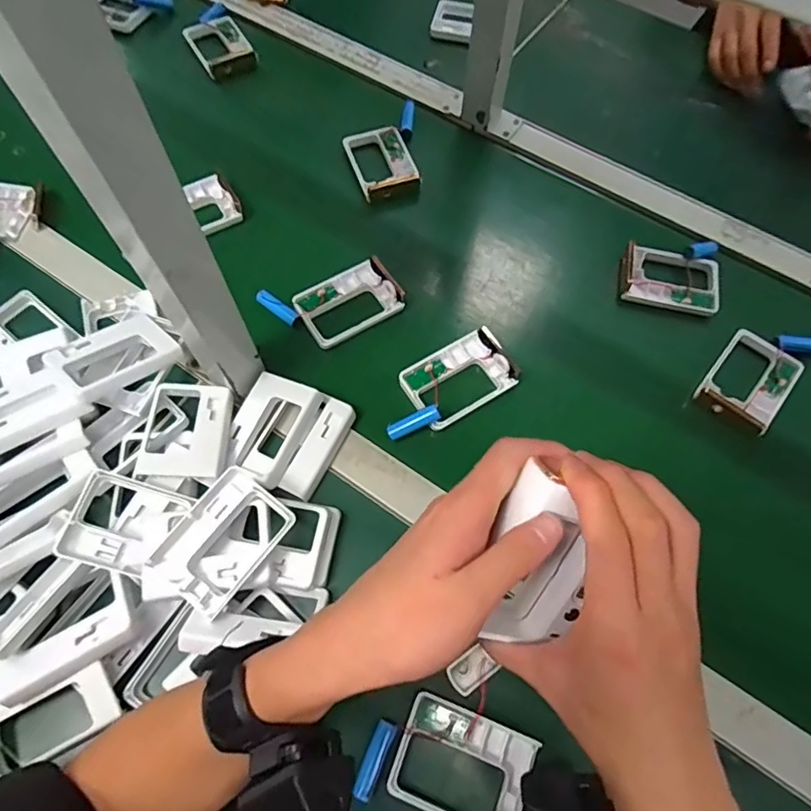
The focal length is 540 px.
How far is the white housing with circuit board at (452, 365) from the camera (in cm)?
50.9
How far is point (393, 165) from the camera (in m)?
0.61
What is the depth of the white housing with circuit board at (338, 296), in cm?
54.2
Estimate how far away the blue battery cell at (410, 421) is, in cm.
48.4
